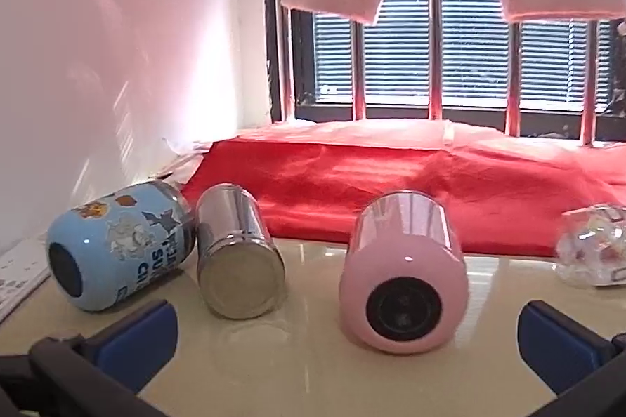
Width-wise, the pink cup comes in at 75 mm.
Of the pair the red cloth at column 506, row 192 and the pink cup, the one farther out is the red cloth.
